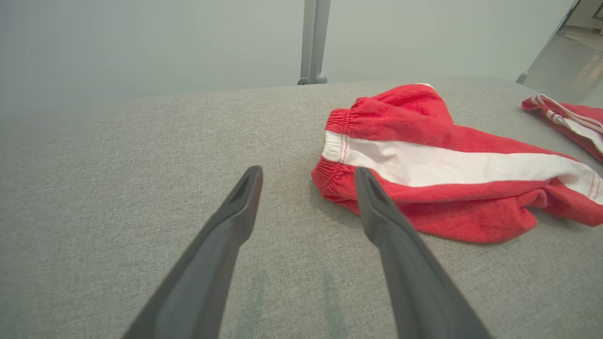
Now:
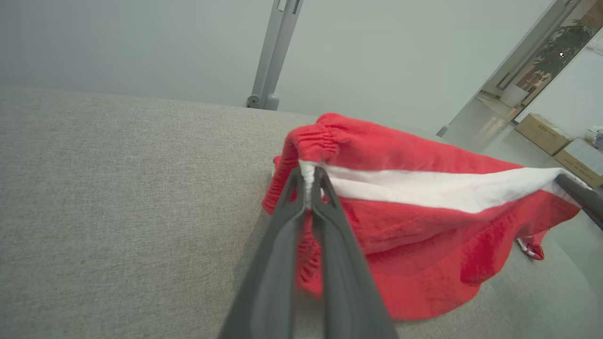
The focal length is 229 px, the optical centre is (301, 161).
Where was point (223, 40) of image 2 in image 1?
[267, 32]
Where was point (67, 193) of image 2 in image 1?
[169, 159]
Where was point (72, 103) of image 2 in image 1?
[162, 102]
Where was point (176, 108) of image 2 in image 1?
[236, 93]
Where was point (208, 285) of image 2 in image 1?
[278, 213]
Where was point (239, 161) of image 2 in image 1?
[292, 125]
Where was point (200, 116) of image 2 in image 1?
[256, 96]
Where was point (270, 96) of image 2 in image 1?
[318, 76]
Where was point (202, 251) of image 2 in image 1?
[270, 190]
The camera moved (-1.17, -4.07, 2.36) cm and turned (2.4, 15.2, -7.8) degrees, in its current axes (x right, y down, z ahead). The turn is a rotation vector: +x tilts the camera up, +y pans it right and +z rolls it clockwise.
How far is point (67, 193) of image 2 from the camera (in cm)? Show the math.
Same point in image 1: (169, 159)
Lens distortion: too large to triangulate
Estimated depth ≈ 16.6 cm
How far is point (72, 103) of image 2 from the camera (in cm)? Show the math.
Same point in image 1: (162, 102)
Lens distortion: too large to triangulate
Estimated depth ≈ 24.1 cm
